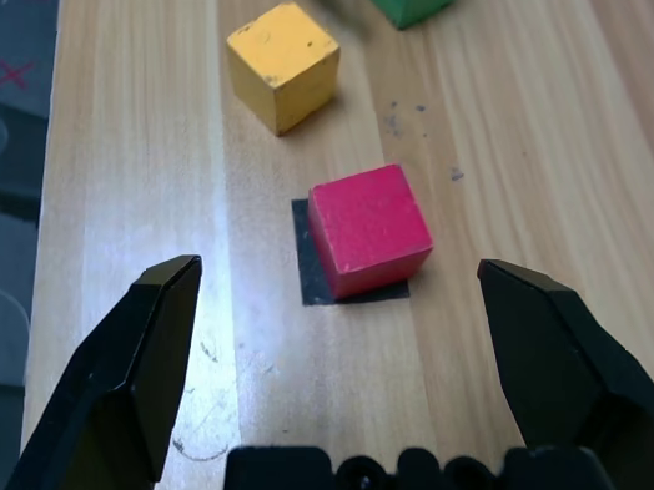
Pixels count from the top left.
Query: What's the distance to the spot at pixel (371,69) from the camera position (inches)? Just the number.
Result: 10.6
Query: I want to know how far the spot at pixel (177,3) is from the camera. (in inches) Just the number.
Result: 11.0
Query: How much farther off is the spot at pixel (543,232) than the spot at pixel (615,414) (inches)? Just the number.
Result: 6.2
Query: I'd like the distance from the camera to the spot at pixel (315,145). (in inches) Just the number.
Result: 9.8
Query: whats closer to the camera the spot at pixel (383,132) or the spot at pixel (338,347)
Result: spot at pixel (338,347)
